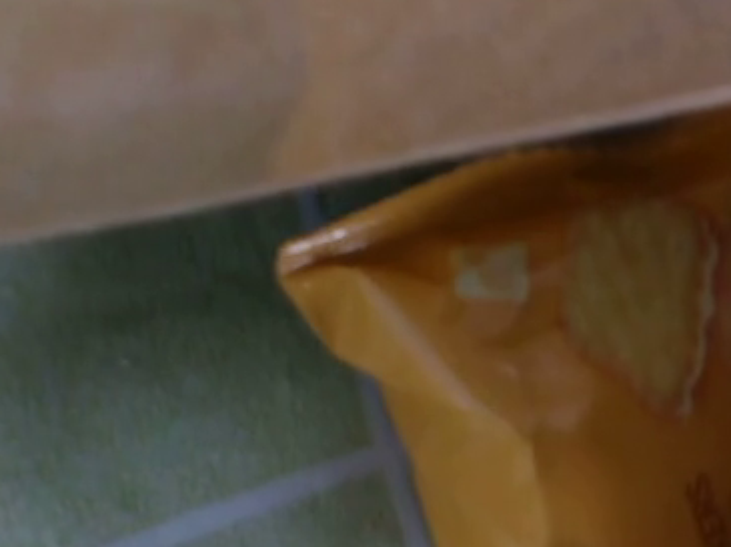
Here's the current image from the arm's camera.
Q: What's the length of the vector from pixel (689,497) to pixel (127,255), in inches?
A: about 2.8in
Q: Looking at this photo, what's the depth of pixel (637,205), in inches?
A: about 5.6in
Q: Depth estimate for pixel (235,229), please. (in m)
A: about 0.148m
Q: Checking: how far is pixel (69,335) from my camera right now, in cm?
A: about 13.8cm
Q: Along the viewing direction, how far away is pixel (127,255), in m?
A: about 0.142m
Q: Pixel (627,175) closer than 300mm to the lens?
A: yes
